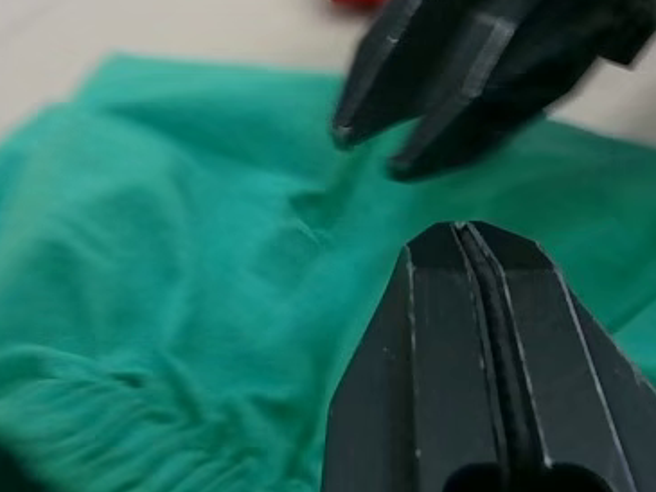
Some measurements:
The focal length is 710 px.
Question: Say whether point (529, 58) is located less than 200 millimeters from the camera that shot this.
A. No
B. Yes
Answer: B.

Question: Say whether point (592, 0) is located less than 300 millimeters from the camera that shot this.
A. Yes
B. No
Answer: A.

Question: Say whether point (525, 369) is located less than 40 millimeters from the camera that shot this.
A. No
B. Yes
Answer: A.

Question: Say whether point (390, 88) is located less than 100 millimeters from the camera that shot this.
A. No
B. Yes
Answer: A.

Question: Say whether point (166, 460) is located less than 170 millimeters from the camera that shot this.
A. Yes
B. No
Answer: A.

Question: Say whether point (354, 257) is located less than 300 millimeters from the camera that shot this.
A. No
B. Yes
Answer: B.

